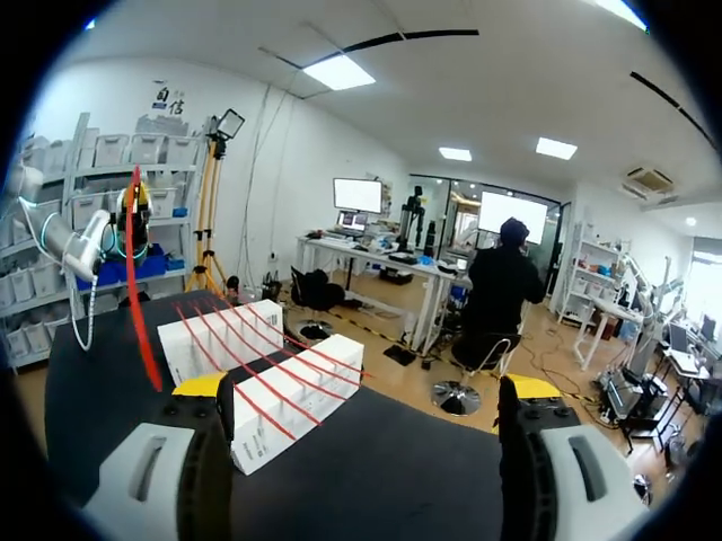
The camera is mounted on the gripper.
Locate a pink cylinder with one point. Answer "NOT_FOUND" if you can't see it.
NOT_FOUND
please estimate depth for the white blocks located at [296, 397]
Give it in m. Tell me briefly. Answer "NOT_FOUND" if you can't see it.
0.27 m from the camera.
